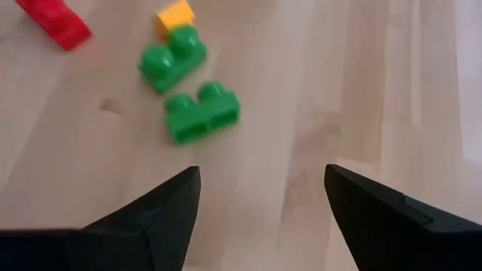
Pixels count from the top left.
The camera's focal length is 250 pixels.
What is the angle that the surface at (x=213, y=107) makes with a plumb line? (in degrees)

85°

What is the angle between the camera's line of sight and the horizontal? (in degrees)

72°

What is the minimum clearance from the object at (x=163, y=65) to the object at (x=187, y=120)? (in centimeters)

1.6cm

